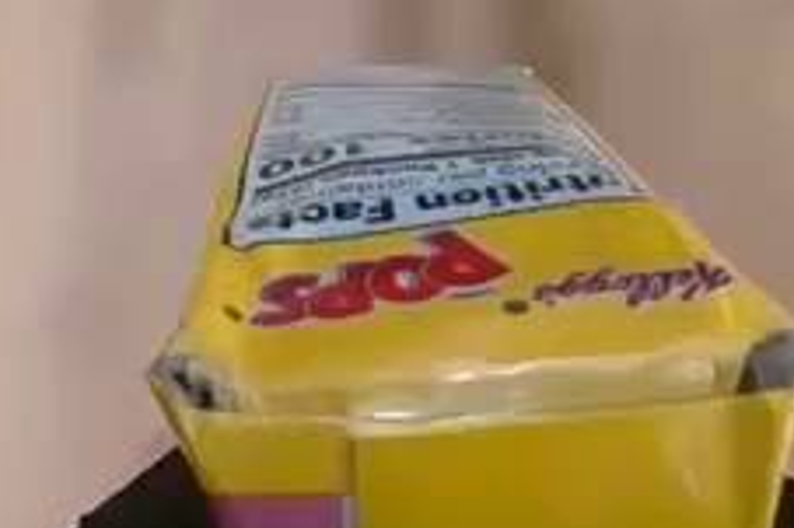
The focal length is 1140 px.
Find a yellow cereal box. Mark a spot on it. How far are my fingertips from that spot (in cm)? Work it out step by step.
Where the fingertips would meet: at (451, 425), depth ~ 10.9 cm
Yellow cereal box: at (477, 407), depth ~ 6.4 cm
Forward = object depth - fingertip depth = 6.4 - 10.9 = -4.5 cm
Right of the fingertips ~ -0.3 cm
Down from the fingertips ~ -0.9 cm
Total distance = sqrt(forward**2 + right**2 + down**2) = sqrt((-4.5)**2 + (-0.3)**2 + (-0.9)**2) = 4.6 cm
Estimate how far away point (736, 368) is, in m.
0.066
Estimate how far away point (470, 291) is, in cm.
7.3
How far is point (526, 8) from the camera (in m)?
0.457
